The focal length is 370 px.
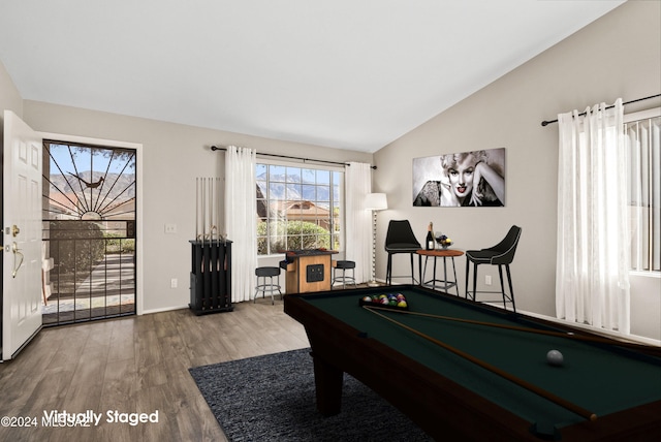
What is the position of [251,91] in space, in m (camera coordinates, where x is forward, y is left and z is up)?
(4.27, 0.91, 1.50)

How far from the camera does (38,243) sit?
12.4 feet

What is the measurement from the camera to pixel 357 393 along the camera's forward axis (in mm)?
2498

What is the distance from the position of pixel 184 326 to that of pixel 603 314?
4363mm

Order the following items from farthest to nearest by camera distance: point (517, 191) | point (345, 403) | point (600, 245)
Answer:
point (517, 191) > point (600, 245) > point (345, 403)

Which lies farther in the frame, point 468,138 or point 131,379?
point 468,138

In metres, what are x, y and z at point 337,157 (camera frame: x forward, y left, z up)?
(6.34, -0.12, 1.09)

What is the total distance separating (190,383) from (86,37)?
2.96 metres

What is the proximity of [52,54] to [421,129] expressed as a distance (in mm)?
4605

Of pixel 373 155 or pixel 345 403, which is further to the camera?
pixel 373 155

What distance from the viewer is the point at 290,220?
602cm

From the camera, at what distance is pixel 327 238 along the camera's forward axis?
6.45 meters

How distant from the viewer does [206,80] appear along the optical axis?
3920 mm

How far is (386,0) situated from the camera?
3121 mm

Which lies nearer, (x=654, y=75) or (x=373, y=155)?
(x=654, y=75)

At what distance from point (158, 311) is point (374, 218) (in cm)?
379

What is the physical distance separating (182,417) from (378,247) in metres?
4.83

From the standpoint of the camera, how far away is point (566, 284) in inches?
156

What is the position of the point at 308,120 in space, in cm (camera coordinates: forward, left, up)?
(514, 31, 140)

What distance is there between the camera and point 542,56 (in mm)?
4254

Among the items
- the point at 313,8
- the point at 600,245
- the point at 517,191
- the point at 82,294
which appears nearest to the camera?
the point at 313,8

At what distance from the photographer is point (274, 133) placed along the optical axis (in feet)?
17.9

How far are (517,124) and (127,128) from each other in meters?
4.73
